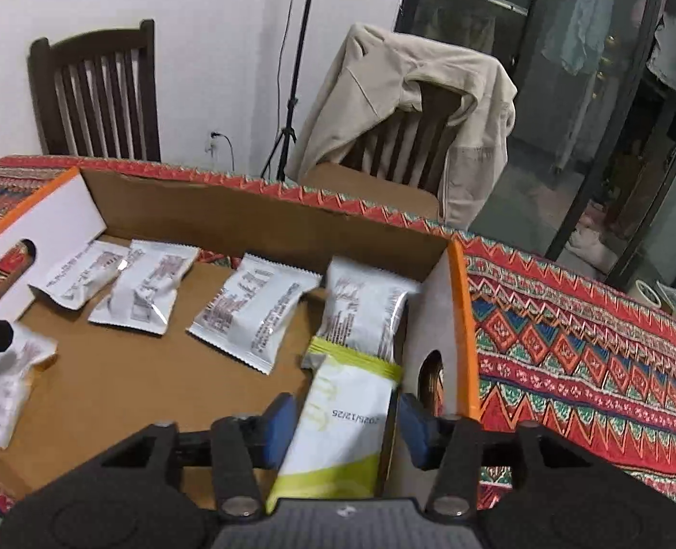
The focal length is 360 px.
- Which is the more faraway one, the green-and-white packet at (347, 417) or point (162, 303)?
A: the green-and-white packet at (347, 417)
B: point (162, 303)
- B: point (162, 303)
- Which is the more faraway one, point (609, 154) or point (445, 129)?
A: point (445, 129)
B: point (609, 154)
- B: point (609, 154)
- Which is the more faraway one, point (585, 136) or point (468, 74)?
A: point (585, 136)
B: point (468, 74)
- A: point (585, 136)
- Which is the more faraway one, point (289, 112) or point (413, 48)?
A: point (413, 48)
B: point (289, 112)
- B: point (289, 112)
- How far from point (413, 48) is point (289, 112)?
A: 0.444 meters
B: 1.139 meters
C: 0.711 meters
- C: 0.711 meters
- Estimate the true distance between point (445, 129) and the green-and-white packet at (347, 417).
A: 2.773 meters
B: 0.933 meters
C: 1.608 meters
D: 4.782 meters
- B: 0.933 meters
